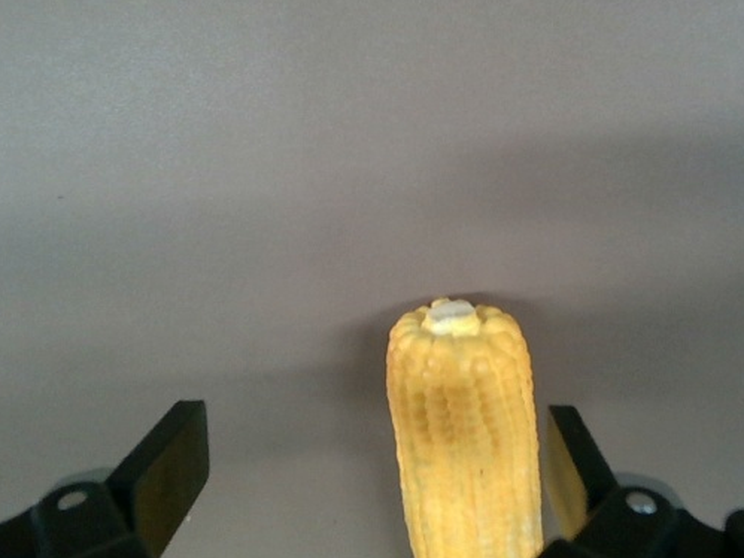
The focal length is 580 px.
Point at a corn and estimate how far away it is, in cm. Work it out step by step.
Pixel: (456, 355)
Edges: (396, 439), (536, 426)
Apparent size = √((536 − 396)² + (439 − 426)²) = 141 px
Real size ≈ 4.7 cm
Distance from the camera = focal length × real size / apparent size = 580 × 4.7 / 141 = 19.3 cm
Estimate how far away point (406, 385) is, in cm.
19.0
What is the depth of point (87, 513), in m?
0.102
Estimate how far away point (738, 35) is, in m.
0.200
